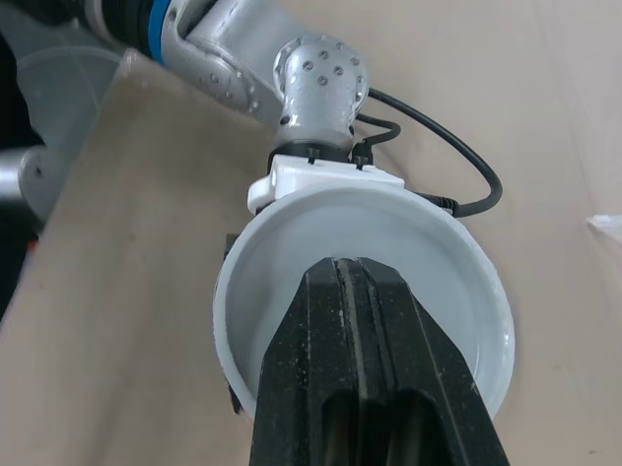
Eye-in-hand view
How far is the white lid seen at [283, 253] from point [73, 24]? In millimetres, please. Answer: Around 242 mm.
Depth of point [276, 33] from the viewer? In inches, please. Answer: Around 8.6 in.
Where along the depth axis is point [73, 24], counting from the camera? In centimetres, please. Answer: Around 24.0 cm.
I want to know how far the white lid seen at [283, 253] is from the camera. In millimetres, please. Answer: Around 96 mm.
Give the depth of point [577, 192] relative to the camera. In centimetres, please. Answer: Around 29.6 cm.
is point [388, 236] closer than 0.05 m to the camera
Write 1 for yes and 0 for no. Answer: 0
